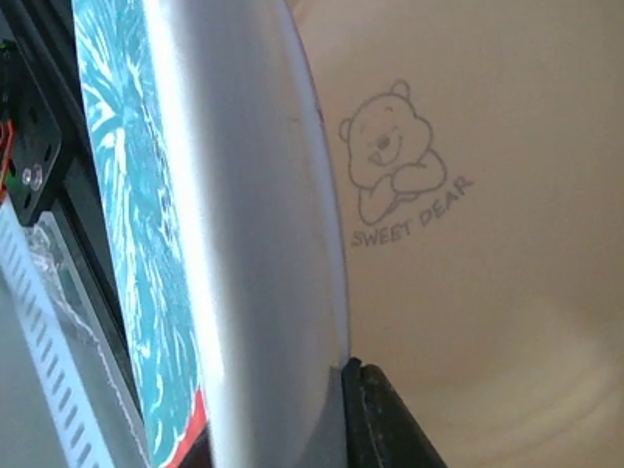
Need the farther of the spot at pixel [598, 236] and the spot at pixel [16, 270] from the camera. the spot at pixel [16, 270]
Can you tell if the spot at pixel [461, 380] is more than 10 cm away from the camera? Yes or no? yes
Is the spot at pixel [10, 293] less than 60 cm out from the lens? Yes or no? yes
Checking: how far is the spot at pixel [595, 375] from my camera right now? approximately 13.9 cm
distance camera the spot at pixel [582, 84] approximately 13.9 cm
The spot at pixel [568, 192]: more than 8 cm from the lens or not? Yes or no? yes
